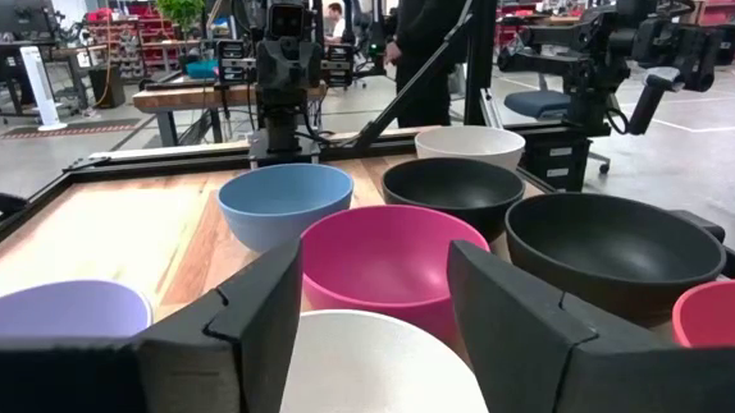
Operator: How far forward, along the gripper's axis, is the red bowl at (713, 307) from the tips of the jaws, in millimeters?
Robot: Around 130 mm
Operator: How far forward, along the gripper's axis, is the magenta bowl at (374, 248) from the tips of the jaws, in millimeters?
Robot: Around 264 mm
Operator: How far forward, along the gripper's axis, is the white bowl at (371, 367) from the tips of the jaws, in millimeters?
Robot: Around 97 mm
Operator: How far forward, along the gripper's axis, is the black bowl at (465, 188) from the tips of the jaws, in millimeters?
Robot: Around 389 mm
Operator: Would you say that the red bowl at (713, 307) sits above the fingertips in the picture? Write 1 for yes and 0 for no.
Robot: 0
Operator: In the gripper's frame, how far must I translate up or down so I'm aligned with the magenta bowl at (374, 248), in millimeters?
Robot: 139 mm down
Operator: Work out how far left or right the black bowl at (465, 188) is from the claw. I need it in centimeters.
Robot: 13.9 cm to the right
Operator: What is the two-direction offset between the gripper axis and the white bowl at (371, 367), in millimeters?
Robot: 6 mm to the right and 128 mm down
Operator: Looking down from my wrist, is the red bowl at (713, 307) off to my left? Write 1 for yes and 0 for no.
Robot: 0
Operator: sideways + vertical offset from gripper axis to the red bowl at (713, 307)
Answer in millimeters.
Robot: 231 mm to the right and 110 mm down
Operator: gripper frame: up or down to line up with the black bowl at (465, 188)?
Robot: Down
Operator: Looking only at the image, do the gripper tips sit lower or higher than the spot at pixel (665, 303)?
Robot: Higher
